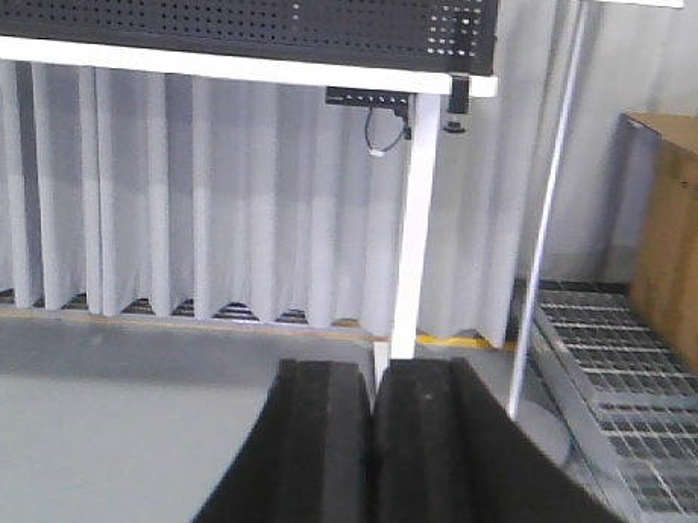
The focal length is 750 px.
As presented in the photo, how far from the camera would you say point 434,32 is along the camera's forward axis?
112.1cm

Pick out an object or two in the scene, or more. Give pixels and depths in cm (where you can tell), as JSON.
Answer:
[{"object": "thin pole", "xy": [559, 134]}, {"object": "metal grating", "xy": [679, 438], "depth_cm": 152.3}]

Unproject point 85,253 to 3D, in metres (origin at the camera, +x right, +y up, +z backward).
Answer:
(-0.678, 0.021, -1.979)

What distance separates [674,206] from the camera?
1714 millimetres

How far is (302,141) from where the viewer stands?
6.234ft

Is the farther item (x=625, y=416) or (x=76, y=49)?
(x=625, y=416)

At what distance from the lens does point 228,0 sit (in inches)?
43.33

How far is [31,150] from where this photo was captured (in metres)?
1.902

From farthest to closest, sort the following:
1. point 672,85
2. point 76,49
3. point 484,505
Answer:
point 672,85 > point 76,49 > point 484,505

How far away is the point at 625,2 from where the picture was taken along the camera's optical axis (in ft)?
4.155

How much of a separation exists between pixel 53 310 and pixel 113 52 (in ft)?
3.664

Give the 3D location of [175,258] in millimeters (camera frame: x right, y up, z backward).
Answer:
(-462, 9, -2030)

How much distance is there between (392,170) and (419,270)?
0.453 m

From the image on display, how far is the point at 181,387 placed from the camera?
182.1 centimetres

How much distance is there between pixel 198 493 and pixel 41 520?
27.4 centimetres

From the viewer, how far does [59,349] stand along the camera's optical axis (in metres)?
1.933

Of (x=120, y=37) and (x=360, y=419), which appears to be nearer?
(x=360, y=419)

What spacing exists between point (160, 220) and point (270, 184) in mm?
299
